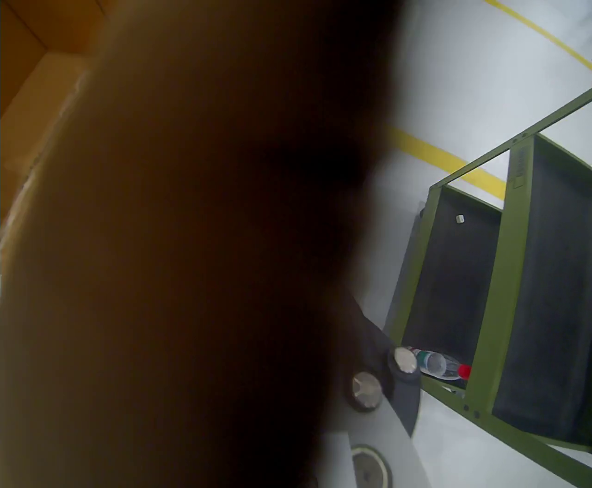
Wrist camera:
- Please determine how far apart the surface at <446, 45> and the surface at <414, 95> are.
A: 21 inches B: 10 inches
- A
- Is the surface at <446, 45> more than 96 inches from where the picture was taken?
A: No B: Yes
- A
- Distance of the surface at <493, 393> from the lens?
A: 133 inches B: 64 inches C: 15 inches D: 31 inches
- C
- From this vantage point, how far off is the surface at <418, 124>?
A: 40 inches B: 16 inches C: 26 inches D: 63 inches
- A
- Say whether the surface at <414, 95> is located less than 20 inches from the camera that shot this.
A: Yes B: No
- B
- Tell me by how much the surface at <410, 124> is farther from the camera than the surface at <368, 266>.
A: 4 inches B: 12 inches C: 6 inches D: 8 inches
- C
